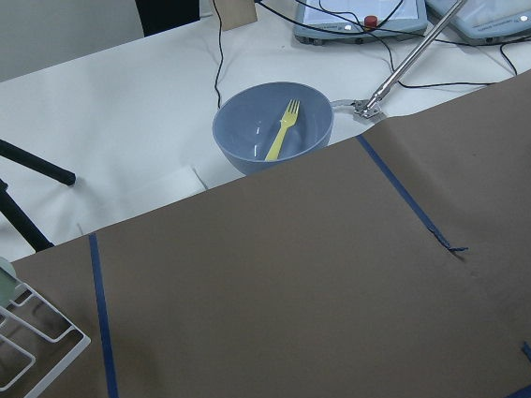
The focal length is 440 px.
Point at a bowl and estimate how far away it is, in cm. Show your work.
Position in the image: (246, 122)
Endpoints: (217, 143), (328, 101)
Span in the image = sqrt((328 - 217)**2 + (143 - 101)**2) = 119 px
True span ~ 19.9 cm
Distance = focal length * true span / span in the image = 440 * 19.9 / 119 = 73.6 cm
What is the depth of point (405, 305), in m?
0.47
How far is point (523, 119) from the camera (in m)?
0.63
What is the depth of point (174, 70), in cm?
99.8
